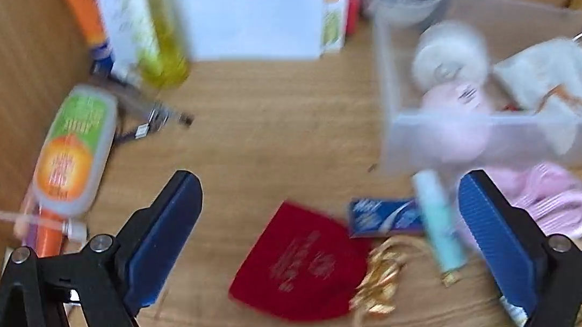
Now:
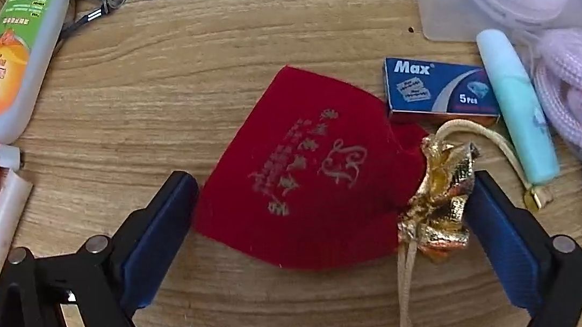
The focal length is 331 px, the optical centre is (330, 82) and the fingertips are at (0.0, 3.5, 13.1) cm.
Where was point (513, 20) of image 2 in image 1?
[443, 162]
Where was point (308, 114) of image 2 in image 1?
[301, 234]
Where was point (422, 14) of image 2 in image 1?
[380, 158]
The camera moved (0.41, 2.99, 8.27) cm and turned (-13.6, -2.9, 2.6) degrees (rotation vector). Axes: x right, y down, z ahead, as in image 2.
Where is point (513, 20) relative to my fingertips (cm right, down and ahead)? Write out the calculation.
Same point in image 1: (443, 162)
Lens distortion: too large to triangulate
Depth by eye ~ 13.7 cm
Right of the camera ~ 8.6 cm
Down from the camera ~ -2.9 cm
Offset = (right, down, depth) - fingertips = (8.6, -2.9, 13.7) - (0.0, 3.5, 13.1) = (8.6, -6.4, 0.6) cm
Between the fingers? no
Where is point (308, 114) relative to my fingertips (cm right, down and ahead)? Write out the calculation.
Same point in image 1: (301, 234)
Lens distortion: too large to triangulate
Depth by eye ~ 12.1 cm
Right of the camera = (x - centre x) * depth / focal length = (308 - 330) * 12.1 / 331 = -0.8 cm
Down from the camera = (y - centre y) * depth / focal length = (114 - 82) * 12.1 / 331 = 1.2 cm
Offset = (right, down, depth) - fingertips = (-0.8, 1.2, 12.1) - (0.0, 3.5, 13.1) = (-0.8, -2.3, -1.0) cm
Between the fingers? no
